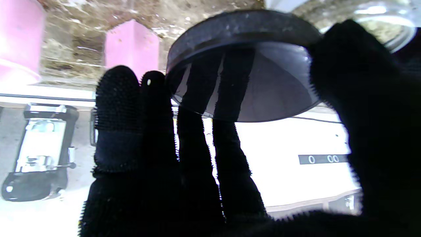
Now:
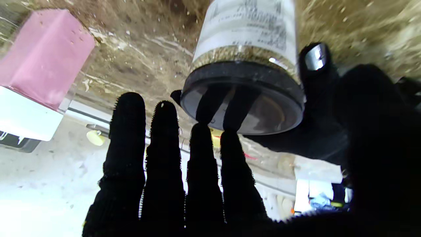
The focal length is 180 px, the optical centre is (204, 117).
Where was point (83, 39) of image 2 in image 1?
[152, 42]
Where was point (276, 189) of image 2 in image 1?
hidden
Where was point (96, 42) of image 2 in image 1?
[159, 39]
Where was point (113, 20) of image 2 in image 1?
[174, 13]
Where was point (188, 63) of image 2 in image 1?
hidden
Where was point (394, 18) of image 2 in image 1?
out of view
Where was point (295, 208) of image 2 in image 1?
hidden
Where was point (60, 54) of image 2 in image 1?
[143, 61]
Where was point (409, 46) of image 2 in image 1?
out of view
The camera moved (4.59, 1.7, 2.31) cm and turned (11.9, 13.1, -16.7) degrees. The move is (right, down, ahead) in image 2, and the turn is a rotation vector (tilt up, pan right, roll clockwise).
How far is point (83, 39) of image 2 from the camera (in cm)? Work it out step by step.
Match in image 1: (152, 42)
Lens distortion: small
Corrected for the turn = (152, 42) rotated by (-11.9, -13.1, 16.7) degrees = (129, 61)
Parallax in x = 129 - 83 = 46 px
Pixels from centre = 129 - 204 = -75 px
Depth = (focal length × move right - pixels from centre × move ahead) / parallax = (180 × 4.59 - (-75) × 2.31) / 46 = (826.2 - (-173.25)) / 46 = 999.45 / 46 = 21.7 cm
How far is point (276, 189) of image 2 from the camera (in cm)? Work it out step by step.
Match in image 1: hidden, so can't triangulate
Depth ≈ 90.8 cm
